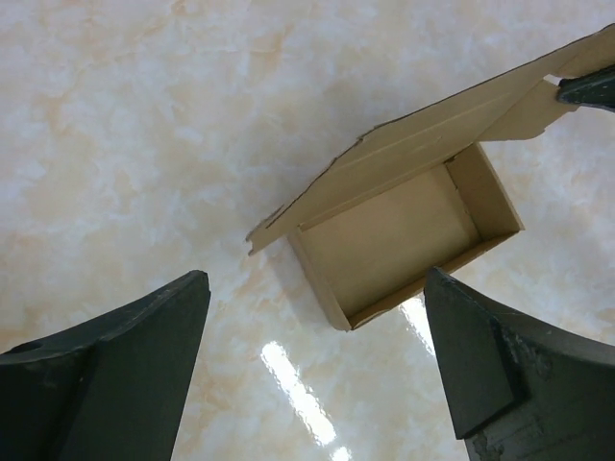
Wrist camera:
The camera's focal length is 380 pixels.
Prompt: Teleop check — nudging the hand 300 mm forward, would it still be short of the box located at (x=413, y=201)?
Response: nope

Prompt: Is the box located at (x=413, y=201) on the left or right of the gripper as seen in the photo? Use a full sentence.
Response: With the gripper as reference, the box located at (x=413, y=201) sits to the right.

